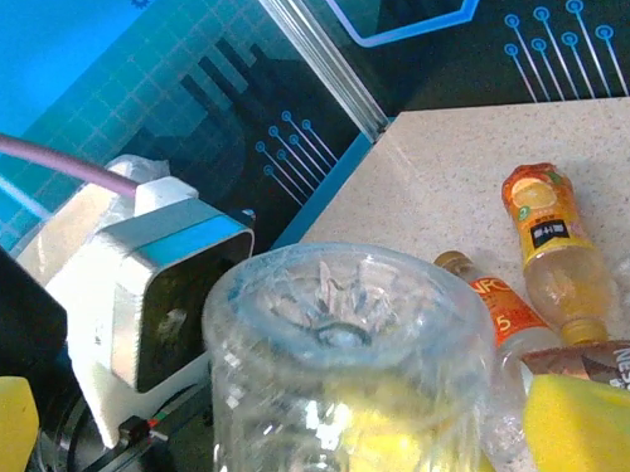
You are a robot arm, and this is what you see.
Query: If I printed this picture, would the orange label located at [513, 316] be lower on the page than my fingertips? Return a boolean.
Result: false
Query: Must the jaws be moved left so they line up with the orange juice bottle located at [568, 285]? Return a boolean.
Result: false
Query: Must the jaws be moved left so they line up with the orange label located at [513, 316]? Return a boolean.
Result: false
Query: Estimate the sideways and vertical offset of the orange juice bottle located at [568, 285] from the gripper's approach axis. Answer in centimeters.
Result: right by 24.1 and down by 15.4
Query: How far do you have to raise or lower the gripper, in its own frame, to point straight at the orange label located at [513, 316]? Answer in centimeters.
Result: down by 17.8
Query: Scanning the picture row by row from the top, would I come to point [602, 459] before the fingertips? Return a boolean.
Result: false
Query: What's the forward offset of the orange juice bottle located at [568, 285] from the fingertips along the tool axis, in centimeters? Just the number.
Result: 26.7
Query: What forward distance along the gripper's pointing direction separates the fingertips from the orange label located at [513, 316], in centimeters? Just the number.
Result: 25.7
